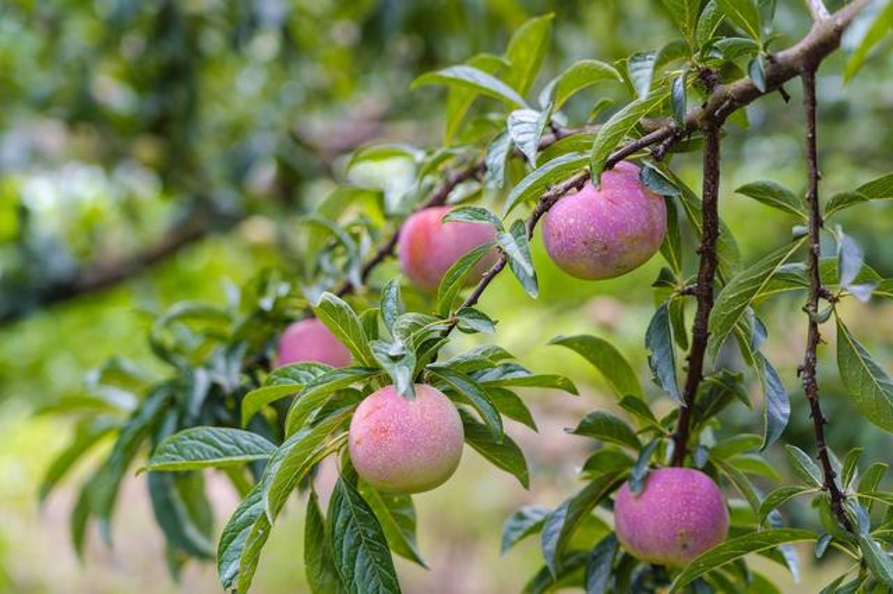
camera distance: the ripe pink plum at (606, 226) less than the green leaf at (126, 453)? Yes.
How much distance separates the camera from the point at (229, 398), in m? 0.823 meters.
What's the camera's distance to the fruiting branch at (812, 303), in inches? 23.1 inches.
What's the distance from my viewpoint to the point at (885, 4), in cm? 51.0 centimeters.
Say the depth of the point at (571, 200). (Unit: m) 0.635 meters.
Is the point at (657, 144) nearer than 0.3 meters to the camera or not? No.
